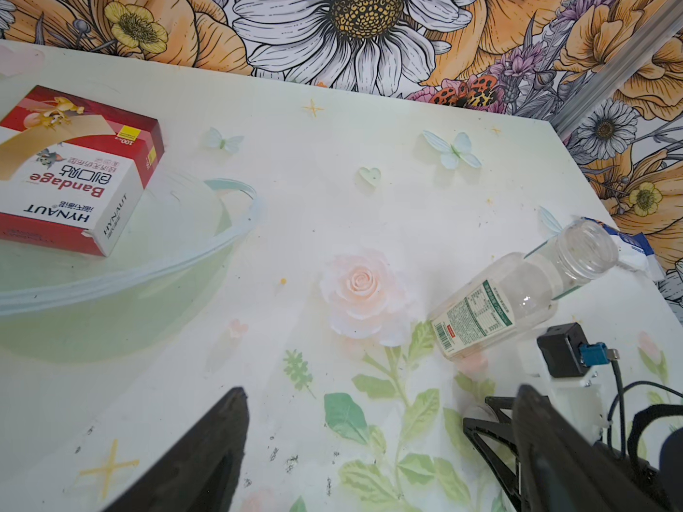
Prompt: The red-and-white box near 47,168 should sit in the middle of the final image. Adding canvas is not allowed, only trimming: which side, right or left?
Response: right

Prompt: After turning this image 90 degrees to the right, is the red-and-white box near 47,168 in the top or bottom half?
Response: top

